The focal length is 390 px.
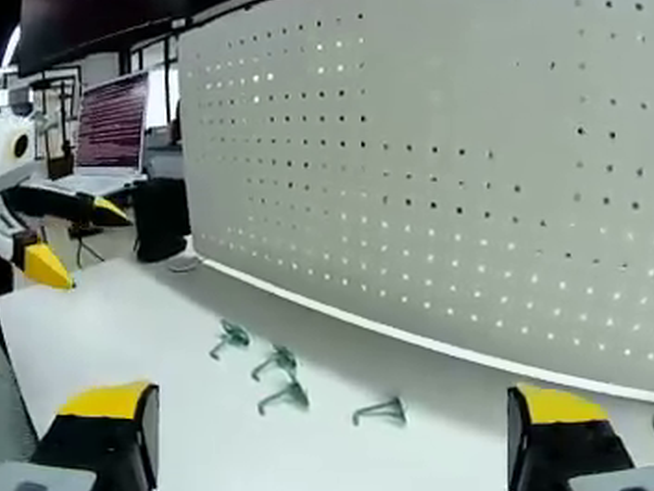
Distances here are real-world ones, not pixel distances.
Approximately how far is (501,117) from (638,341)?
0.234 metres

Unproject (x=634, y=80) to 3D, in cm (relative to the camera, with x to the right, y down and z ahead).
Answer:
(23.1, -11.6, 20.6)

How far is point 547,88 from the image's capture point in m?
0.254

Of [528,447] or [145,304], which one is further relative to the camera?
[145,304]

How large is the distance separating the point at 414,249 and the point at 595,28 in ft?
0.859

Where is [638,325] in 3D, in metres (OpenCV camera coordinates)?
(0.265, 0.076, 0.254)

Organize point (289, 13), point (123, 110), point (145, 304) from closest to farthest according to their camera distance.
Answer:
1. point (289, 13)
2. point (145, 304)
3. point (123, 110)

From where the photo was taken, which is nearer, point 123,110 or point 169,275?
point 169,275

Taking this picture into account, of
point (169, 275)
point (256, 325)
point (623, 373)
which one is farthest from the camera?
point (169, 275)

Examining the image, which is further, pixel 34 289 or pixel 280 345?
pixel 34 289

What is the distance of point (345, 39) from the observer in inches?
13.82

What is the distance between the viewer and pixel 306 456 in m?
0.269

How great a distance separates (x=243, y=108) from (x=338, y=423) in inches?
15.00

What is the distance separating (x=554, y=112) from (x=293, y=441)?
1.082ft

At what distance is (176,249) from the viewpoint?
685 millimetres

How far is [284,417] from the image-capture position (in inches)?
12.20

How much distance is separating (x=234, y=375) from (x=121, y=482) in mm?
312

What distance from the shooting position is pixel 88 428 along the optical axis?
7.9cm

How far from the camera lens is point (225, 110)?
49.5 centimetres

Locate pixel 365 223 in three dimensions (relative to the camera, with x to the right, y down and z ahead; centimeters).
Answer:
(4.0, -2.3, 40.5)

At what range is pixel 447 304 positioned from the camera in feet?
1.219

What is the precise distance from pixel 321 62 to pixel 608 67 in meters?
0.280

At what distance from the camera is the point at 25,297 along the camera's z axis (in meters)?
0.491
